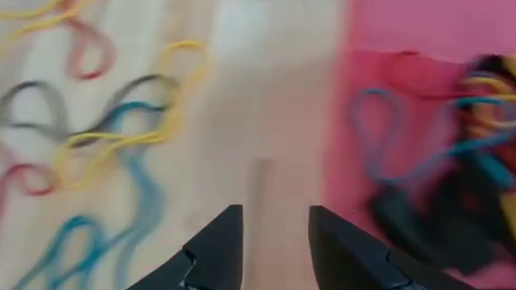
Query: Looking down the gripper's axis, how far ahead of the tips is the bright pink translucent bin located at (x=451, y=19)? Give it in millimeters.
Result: 161 mm
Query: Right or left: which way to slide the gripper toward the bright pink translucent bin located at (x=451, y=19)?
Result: Right
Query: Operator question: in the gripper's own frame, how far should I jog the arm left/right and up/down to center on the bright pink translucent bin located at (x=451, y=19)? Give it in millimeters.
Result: Right by 129 mm / up by 69 mm
